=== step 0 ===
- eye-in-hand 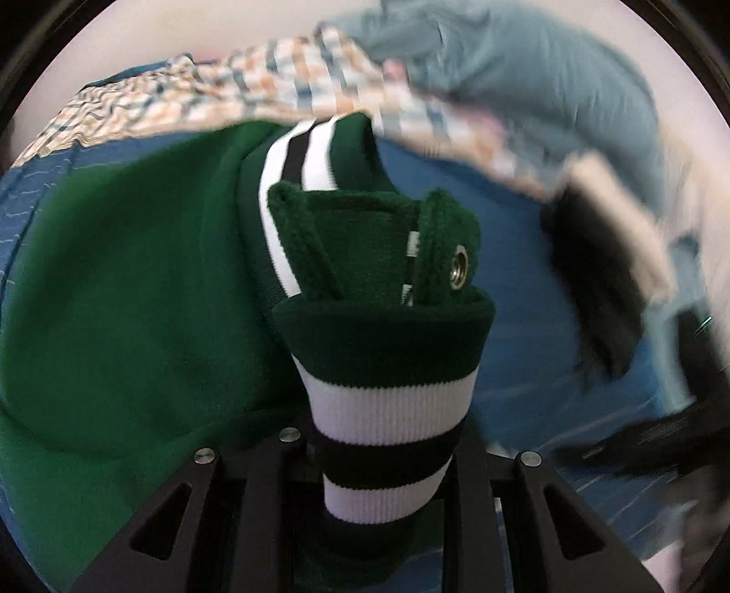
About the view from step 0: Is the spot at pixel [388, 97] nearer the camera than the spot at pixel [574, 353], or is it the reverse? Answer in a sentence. Of the spot at pixel [388, 97] and the spot at pixel [574, 353], the lower depth value goes to the spot at pixel [574, 353].
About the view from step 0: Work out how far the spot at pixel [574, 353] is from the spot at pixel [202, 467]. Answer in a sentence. The real-world distance between the spot at pixel [574, 353] and the spot at pixel [202, 467] is approximately 39.4 centimeters.
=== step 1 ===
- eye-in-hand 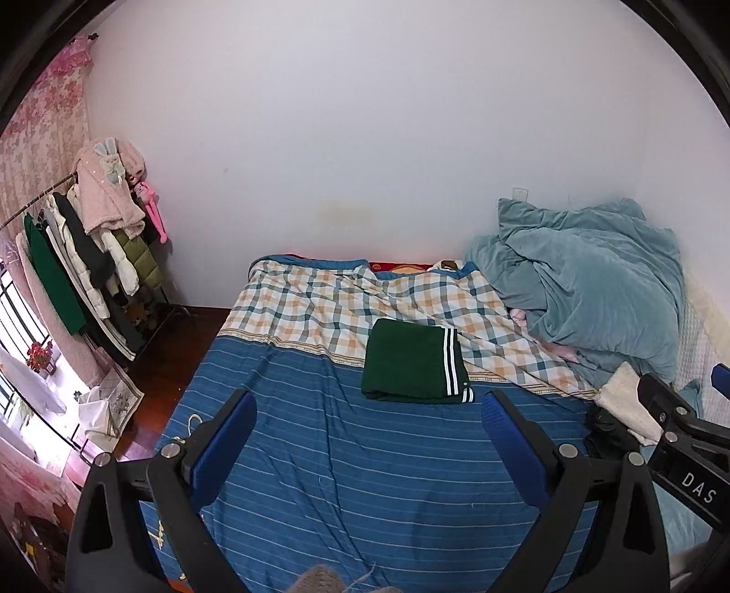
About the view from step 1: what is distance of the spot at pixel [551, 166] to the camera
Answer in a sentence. The spot at pixel [551, 166] appears at a camera distance of 92.2 centimeters.
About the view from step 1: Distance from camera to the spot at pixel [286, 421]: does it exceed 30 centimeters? Yes.
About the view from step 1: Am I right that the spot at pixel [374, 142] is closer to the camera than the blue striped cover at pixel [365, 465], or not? No.
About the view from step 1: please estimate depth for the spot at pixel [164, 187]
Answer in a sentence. The distance between the lens and the spot at pixel [164, 187] is 118.0 centimeters.
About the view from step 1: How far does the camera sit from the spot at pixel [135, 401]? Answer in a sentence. From where the picture was taken, the spot at pixel [135, 401] is about 120.1 centimeters away.
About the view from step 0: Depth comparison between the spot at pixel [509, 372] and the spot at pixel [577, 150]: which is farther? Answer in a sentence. Ranking the spot at pixel [509, 372] and the spot at pixel [577, 150] by depth, the farther comes out as the spot at pixel [577, 150].
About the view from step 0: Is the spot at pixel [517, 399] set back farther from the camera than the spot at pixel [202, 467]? Yes.
